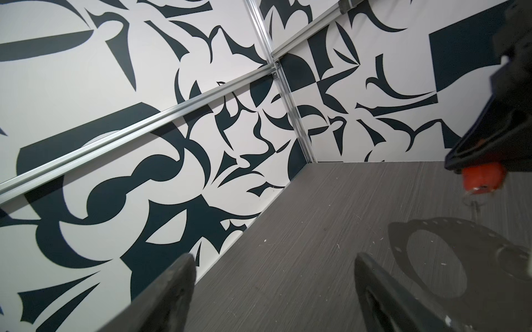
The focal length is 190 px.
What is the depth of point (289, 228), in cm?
54.1
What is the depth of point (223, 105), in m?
0.632
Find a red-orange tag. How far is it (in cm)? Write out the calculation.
Position in the image: (483, 178)
Endpoints: (482, 164), (487, 192)
Apparent span = √((487 − 482)² + (192 − 164)²) = 28 px
Real span ≈ 1.9 cm
Distance from the camera = focal length × real span / apparent span = 190 × 1.9 / 28 = 12.9 cm
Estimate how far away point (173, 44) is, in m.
0.534
